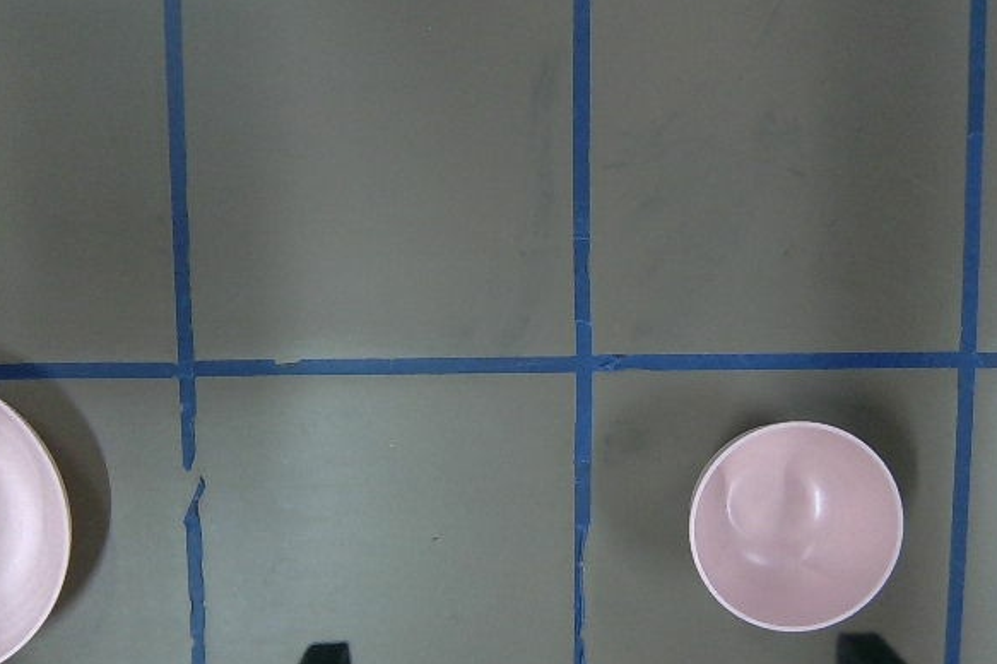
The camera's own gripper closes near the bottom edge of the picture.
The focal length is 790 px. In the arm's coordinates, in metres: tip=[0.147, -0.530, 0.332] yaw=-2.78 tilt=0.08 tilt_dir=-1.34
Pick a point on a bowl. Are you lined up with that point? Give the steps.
Bowl: pixel (797, 522)
Where the gripper would land: (550, 448)
Error right in the picture ≈ 0.151 m
Error up in the picture ≈ -0.050 m
Picture right, in the arm's axes = (cos(yaw), sin(yaw)) = (cos(-2.78), sin(-2.78)) = (-0.935, -0.354)
Picture up, in the arm's axes = (-sin(yaw), cos(yaw)) = (0.354, -0.935)
Move = error right · picture right + error up · picture up = 0.151 · (-0.935, -0.354) + (-0.050) · (0.354, -0.935) = (-0.159, -0.007) m
Target = tip + move = (0.147, -0.530) + (-0.159, -0.007) = (-0.012, -0.537) m
Length of the move = √((-0.159)² + (-0.007)²) = 0.159 m
Lined up (within 0.02 m)? 0.159 ≥ 0.02, so no
